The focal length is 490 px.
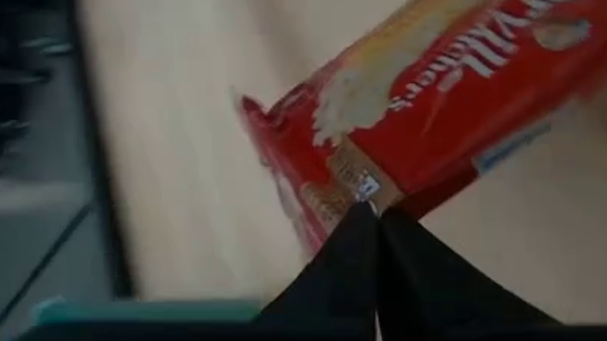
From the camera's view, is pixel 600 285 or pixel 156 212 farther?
pixel 156 212

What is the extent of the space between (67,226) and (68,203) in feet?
0.425

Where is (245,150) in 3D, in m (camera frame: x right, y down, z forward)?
(-0.038, -0.013, 0.329)

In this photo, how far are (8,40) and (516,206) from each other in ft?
12.736

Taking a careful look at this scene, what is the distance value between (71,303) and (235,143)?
13.7 cm

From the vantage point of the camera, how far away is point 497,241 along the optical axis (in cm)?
20.0

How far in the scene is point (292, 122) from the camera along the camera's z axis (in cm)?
14.3

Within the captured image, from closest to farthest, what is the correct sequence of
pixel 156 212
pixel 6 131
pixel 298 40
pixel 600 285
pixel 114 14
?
pixel 600 285 → pixel 298 40 → pixel 156 212 → pixel 114 14 → pixel 6 131

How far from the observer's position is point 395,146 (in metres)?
0.116

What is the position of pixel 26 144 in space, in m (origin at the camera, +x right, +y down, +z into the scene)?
(-2.060, -0.197, 3.771)

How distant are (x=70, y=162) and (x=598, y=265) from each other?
331.1 centimetres

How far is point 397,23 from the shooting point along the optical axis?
15.1 centimetres

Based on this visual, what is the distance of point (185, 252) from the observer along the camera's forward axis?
37.7 cm

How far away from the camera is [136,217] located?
0.439 m

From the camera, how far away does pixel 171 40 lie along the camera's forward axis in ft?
1.356

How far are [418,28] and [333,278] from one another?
0.314ft

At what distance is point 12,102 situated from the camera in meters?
3.618

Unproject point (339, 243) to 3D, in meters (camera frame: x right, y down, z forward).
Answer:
(0.006, 0.012, 0.082)

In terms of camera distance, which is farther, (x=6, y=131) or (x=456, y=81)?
(x=6, y=131)

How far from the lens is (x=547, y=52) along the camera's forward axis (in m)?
0.110

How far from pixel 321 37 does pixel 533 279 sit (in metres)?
0.172

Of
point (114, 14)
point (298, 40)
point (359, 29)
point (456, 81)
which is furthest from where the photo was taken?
point (114, 14)
